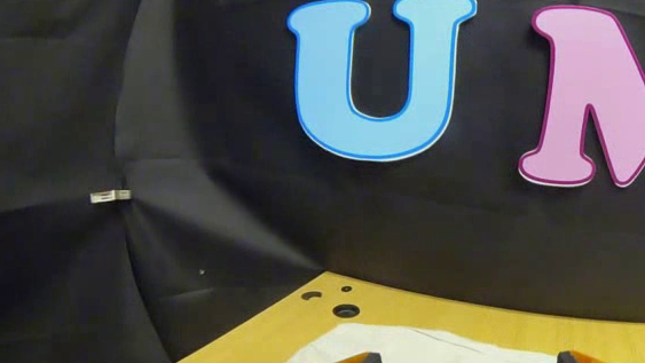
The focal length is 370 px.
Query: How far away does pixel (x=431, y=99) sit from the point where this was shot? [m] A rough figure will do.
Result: I'd estimate 0.51 meters.
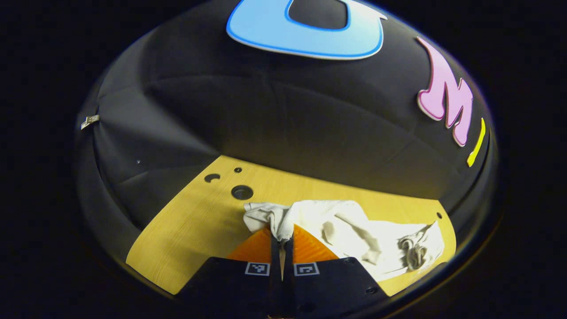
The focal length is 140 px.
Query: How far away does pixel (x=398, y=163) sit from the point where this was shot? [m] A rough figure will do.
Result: I'd estimate 0.30 meters.
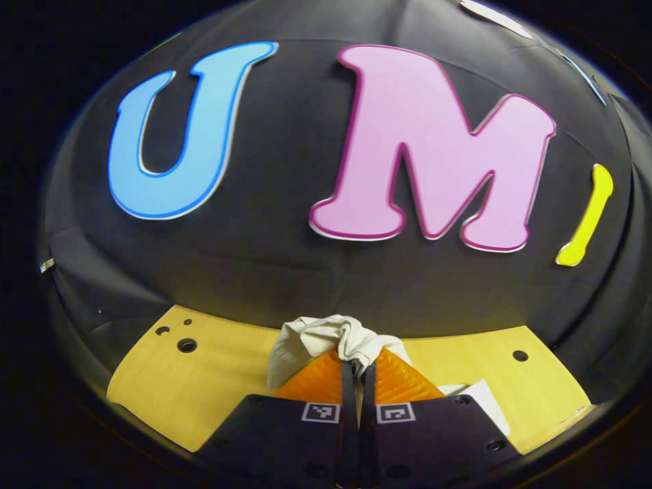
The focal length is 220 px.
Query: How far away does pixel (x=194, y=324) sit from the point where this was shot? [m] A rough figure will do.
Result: I'd estimate 0.48 meters.
